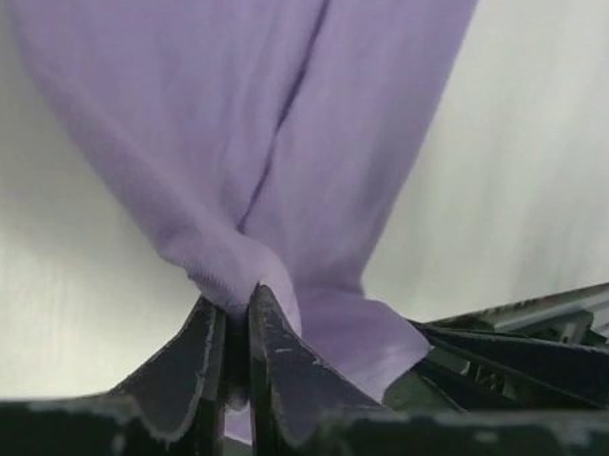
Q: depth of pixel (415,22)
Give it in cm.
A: 30.9 cm.
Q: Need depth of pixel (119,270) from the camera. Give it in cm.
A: 24.1 cm.
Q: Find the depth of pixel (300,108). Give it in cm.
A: 27.3 cm.
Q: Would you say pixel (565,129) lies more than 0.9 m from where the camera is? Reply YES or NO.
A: NO.
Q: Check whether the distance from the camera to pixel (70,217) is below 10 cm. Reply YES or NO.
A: NO.
